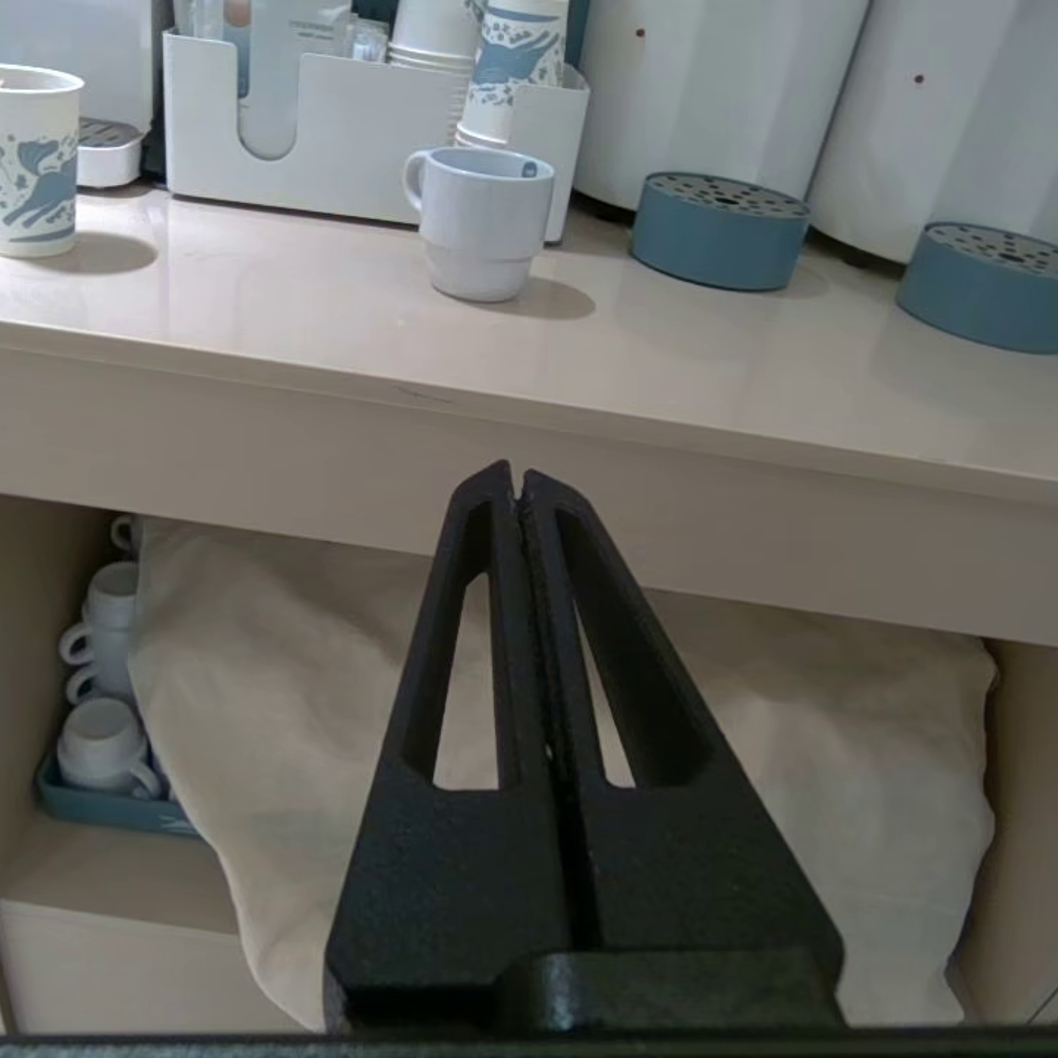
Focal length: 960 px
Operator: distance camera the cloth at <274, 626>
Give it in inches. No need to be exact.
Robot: approximately 30 in
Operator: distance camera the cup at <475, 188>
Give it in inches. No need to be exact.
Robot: approximately 21 in
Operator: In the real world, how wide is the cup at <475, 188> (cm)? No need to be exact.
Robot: approximately 7 cm
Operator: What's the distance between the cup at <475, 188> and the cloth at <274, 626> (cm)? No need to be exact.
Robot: approximately 39 cm
